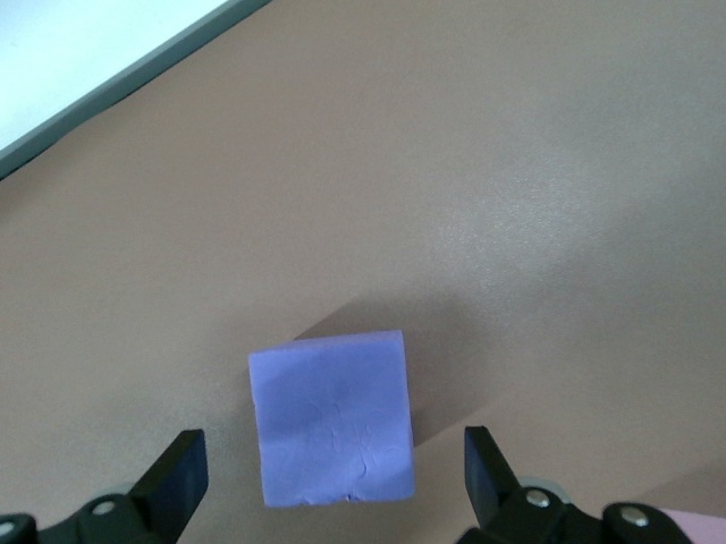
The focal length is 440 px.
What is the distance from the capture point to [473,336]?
0.732 feet

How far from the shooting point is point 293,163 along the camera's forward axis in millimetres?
238

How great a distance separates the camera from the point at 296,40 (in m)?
0.242

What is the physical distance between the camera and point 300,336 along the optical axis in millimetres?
232

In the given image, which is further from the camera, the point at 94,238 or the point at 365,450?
the point at 94,238

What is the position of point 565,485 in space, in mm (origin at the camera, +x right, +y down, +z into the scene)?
(98, 104, 214)

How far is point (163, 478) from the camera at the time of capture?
0.118 m

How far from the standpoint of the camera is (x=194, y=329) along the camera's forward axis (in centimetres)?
23.8

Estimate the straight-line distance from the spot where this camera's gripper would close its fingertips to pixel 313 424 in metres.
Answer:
0.010

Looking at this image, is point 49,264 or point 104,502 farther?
point 49,264

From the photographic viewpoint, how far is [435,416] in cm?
22.3

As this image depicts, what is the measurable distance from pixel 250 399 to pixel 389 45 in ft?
0.672

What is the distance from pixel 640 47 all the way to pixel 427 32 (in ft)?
0.360

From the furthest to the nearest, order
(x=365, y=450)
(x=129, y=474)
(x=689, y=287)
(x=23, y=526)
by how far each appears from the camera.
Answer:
(x=129, y=474) → (x=689, y=287) → (x=365, y=450) → (x=23, y=526)

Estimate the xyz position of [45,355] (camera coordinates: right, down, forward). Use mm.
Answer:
(-182, 46, 247)

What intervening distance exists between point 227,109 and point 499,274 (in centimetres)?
17.4

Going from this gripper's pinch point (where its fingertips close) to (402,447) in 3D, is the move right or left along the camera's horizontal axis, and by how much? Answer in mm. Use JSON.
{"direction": "right", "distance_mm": 24}

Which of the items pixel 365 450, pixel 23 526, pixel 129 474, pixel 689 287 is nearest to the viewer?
pixel 23 526

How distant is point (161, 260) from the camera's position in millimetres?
243

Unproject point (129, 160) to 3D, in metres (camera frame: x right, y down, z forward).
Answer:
(-0.134, -0.065, 0.248)

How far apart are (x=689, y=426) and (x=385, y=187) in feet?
0.623

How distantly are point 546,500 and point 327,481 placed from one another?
0.091m

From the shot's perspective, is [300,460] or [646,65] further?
[646,65]

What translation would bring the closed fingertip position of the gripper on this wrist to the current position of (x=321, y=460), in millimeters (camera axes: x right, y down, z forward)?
(-6, 12, 4)

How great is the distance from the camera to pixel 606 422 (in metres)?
0.214

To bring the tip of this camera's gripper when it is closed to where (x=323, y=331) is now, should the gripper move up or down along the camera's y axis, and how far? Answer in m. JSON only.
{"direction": "up", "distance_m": 0.029}

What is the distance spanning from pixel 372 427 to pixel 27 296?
219 millimetres
